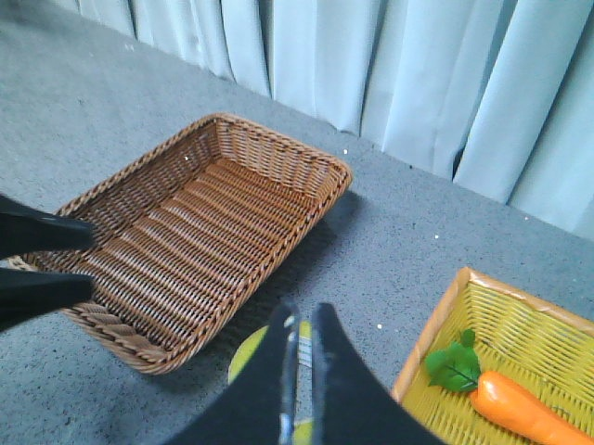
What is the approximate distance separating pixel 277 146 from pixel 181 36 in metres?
0.381

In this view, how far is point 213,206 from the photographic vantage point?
0.586 m

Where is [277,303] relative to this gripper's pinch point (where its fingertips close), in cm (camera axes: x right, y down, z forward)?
(-2.5, 6.8, 38.0)

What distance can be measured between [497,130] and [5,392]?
0.593m

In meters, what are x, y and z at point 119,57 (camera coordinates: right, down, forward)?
(-0.346, -0.296, 0.874)

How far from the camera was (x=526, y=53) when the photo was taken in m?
0.484

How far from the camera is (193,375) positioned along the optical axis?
438mm

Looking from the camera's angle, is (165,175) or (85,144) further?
(85,144)

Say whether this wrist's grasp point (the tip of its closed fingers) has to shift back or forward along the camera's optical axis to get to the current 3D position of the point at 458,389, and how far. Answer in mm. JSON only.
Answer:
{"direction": "forward", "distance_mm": 292}

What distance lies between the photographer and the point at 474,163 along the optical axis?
0.603 meters

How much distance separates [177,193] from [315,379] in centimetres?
54.9

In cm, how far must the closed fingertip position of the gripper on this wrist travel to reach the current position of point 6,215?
25.7

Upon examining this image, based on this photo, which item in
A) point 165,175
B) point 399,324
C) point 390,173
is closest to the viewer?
point 399,324

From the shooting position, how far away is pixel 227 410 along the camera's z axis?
0.070m

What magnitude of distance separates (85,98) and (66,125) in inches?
3.08

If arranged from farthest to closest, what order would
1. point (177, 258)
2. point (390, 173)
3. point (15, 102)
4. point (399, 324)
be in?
point (15, 102) → point (390, 173) → point (177, 258) → point (399, 324)

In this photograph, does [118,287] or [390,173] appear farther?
[390,173]

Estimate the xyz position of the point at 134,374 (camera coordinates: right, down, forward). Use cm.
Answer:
(-15.9, 15.4, 43.8)

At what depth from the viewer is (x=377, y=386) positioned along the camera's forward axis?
7.6 cm

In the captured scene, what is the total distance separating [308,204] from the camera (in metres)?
0.590

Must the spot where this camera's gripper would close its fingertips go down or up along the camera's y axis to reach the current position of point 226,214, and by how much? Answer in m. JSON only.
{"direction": "up", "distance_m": 0.030}

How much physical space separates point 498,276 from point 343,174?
0.216m

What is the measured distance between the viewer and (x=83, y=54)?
0.882m

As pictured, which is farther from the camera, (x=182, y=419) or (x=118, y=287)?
(x=118, y=287)

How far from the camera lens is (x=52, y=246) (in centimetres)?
31.6

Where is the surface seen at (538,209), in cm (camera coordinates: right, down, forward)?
(31.4, -0.5, 60.3)

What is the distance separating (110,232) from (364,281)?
0.303 m
